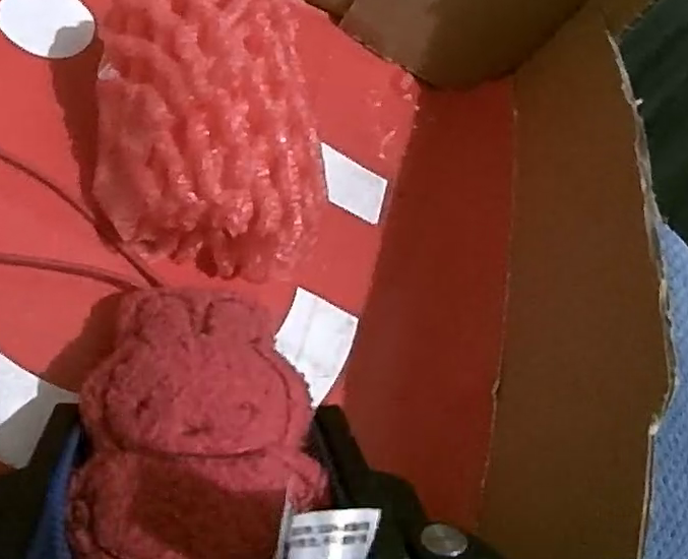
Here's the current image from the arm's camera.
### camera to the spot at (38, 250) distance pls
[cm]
13.0

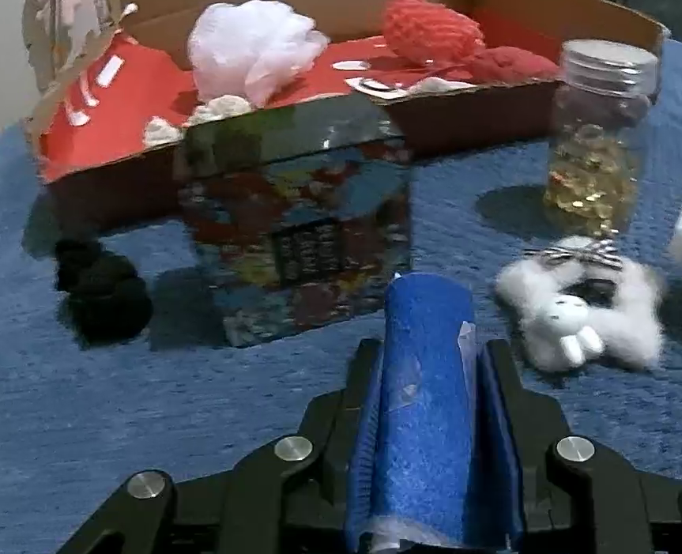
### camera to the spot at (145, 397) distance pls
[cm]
15.1

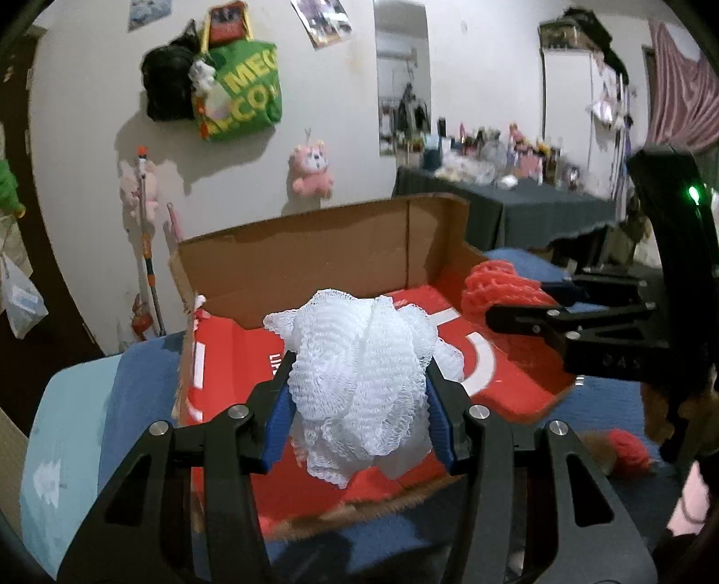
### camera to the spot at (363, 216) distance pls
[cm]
32.3

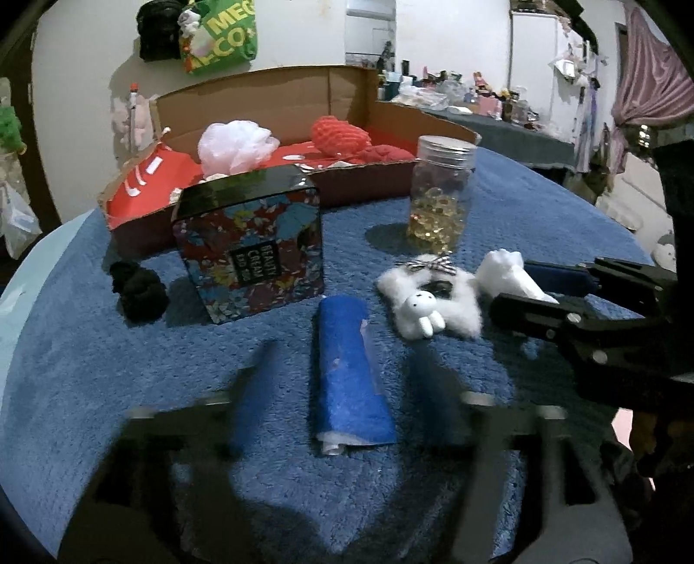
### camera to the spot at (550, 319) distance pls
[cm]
9.6

